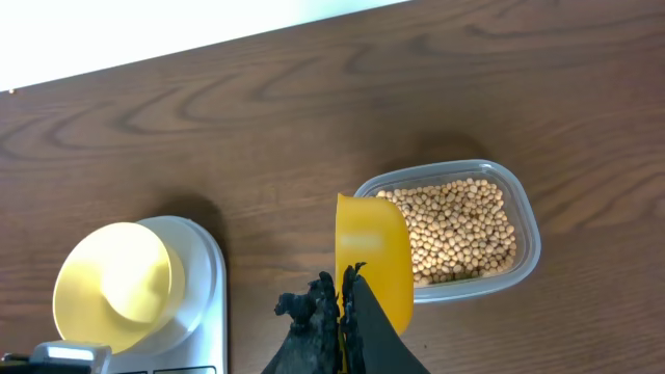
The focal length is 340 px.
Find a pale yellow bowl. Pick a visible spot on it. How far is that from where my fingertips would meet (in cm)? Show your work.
Where the fingertips would meet: pixel (328, 309), depth ≈ 9.5 cm
Pale yellow bowl: pixel (118, 291), depth ≈ 35.2 cm
Forward = object depth - fingertip depth = 35.2 - 9.5 = 25.7 cm
Right of the fingertips ≈ -22.1 cm
Down from the fingertips ≈ 7.7 cm
Straight-line distance = √(forward² + right² + down²) = √(25.7² + (-22.1)² + 7.7²) = 34.8 cm
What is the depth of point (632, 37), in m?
0.415
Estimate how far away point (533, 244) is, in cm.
28.5
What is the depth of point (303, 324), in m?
0.073
